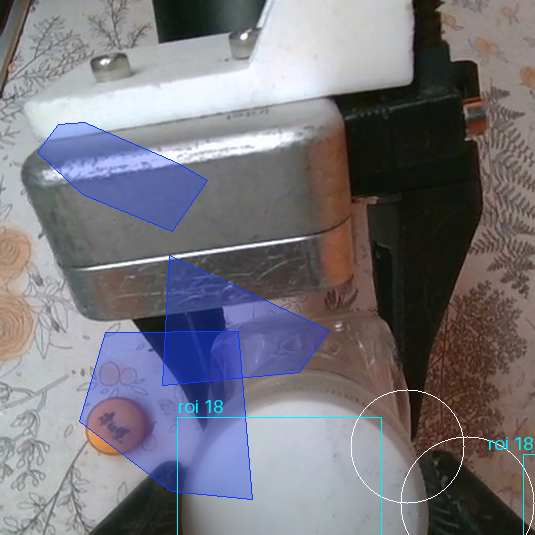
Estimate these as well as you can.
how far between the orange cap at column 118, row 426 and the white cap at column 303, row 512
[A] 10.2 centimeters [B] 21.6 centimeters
[B] 21.6 centimeters
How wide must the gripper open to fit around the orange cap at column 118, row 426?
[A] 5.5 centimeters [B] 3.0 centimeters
[B] 3.0 centimeters
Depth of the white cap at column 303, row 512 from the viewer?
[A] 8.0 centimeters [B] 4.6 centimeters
[A] 8.0 centimeters
